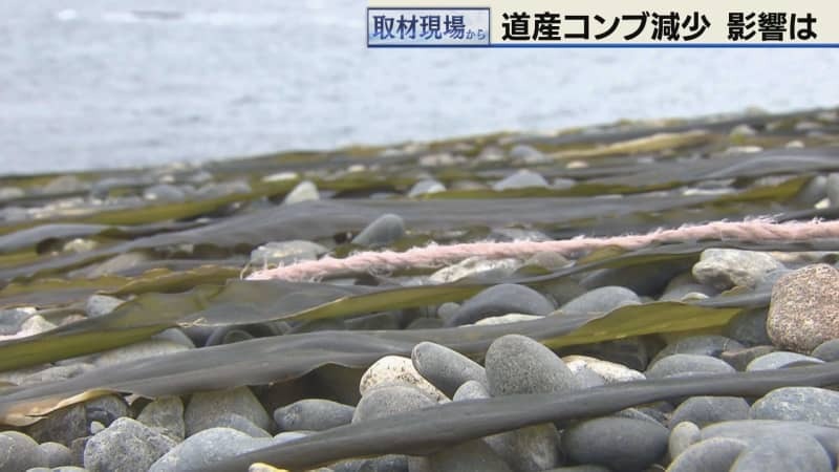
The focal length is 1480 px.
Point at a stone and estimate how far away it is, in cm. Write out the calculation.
Location: (501, 304)
Endpoints: (446, 320), (544, 297)
Size in pixels = sqrt((544 - 446)**2 + (320 - 297)**2) = 101 px
True size ~ 9.0 cm
Depth = focal length * true size / size in pixels = 1480 * 9.0 / 101 = 131.9 cm
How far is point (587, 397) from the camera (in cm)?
101.0
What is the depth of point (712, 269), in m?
1.32
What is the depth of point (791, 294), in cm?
115.5
